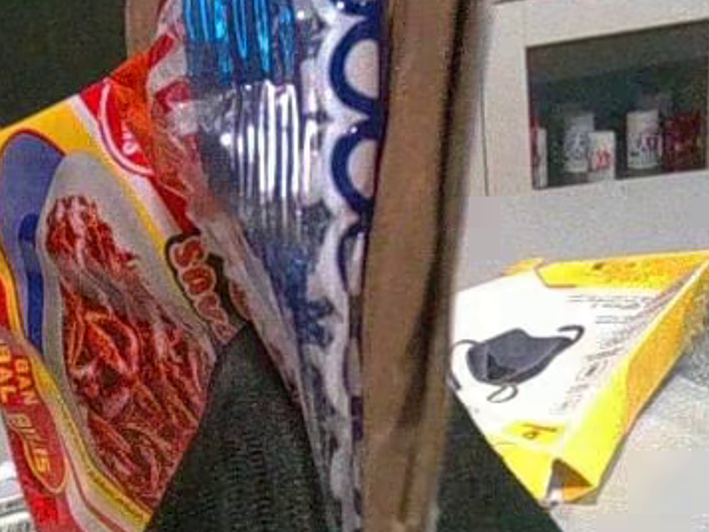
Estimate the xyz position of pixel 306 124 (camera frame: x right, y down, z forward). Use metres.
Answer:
(-0.004, -0.012, 0.066)

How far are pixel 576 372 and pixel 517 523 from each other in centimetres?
30.1

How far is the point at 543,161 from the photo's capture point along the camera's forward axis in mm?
1212

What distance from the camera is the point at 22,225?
14.0cm

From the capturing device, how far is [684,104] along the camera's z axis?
3.888 ft

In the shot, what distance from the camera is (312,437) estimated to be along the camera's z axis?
64 mm

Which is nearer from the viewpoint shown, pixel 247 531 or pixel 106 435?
pixel 247 531

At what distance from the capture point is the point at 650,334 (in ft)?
1.152

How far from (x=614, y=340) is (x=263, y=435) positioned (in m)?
0.319

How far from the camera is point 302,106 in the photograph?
0.067m

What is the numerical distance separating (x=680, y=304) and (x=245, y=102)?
33.5 cm

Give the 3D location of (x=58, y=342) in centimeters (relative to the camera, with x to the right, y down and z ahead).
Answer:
(-5.7, 1.5, 15.0)

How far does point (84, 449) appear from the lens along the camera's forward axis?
15.8 centimetres

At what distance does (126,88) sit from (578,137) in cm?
114.5

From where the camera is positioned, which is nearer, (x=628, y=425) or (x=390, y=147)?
(x=390, y=147)

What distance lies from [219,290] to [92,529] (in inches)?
3.20

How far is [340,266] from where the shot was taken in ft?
0.203

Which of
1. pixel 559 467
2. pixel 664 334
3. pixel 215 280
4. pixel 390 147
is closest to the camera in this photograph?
pixel 390 147

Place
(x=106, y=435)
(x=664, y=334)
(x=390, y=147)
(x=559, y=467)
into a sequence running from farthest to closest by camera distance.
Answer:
(x=664, y=334) > (x=559, y=467) > (x=106, y=435) > (x=390, y=147)

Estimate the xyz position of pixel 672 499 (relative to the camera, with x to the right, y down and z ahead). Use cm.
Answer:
(11.3, 8.4, 30.2)

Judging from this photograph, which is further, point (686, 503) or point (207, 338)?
point (686, 503)

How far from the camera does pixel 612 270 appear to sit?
0.449 m

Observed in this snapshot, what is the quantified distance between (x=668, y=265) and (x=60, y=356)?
0.353 metres
